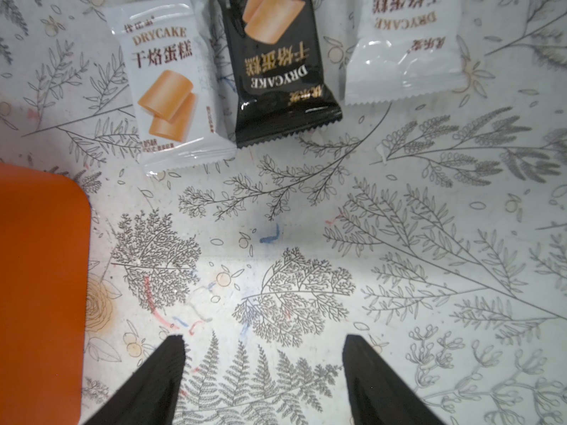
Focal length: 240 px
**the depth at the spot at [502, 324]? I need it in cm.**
14.7 cm

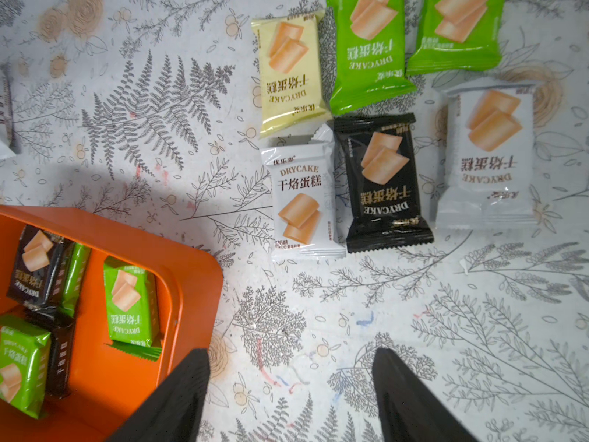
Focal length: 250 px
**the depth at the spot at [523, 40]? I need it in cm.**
16.1 cm

